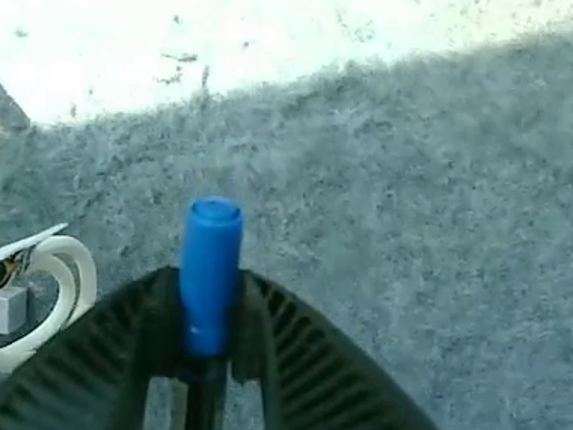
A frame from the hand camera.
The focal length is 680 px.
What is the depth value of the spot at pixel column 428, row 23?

Maybe 0.242 m.

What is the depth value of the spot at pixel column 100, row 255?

Maybe 0.274 m.

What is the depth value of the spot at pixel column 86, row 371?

Maybe 0.098 m.

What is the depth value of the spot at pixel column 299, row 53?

Maybe 0.250 m.

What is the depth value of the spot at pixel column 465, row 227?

Maybe 0.253 m.

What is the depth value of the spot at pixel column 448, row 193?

Maybe 0.252 m.

